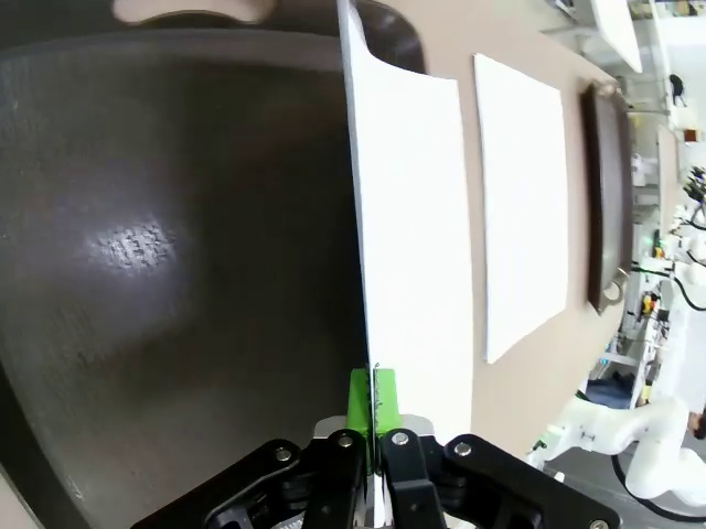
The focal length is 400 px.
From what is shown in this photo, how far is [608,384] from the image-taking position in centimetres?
231.0

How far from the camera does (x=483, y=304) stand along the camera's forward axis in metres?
0.366

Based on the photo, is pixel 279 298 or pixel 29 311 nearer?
pixel 29 311

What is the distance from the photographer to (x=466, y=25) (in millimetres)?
310

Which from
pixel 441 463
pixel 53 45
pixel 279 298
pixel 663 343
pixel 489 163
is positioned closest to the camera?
pixel 441 463

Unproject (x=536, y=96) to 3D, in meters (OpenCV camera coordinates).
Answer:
(0.218, -0.205, 0.408)

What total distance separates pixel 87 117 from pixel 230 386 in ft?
0.498

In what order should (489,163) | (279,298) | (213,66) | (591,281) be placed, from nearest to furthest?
1. (213,66)
2. (279,298)
3. (489,163)
4. (591,281)

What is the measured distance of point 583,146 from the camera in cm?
52.4

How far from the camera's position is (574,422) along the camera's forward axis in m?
0.813

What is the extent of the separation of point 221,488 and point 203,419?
0.401 feet

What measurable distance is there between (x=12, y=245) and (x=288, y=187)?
0.469ft

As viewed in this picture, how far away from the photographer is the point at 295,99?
205 millimetres

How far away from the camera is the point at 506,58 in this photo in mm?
360

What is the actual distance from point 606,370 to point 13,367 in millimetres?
3157

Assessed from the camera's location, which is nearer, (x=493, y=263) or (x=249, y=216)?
(x=249, y=216)

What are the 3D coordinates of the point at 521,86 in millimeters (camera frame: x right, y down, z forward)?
(186, -201, 382)

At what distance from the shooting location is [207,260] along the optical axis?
18.6 centimetres

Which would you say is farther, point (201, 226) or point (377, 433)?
point (201, 226)

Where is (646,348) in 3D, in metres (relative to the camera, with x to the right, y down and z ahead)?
(1.936, 0.526, 2.087)

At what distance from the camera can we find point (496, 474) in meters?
0.087

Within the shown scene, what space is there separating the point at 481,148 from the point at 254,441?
298 millimetres

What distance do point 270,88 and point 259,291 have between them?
0.109 meters
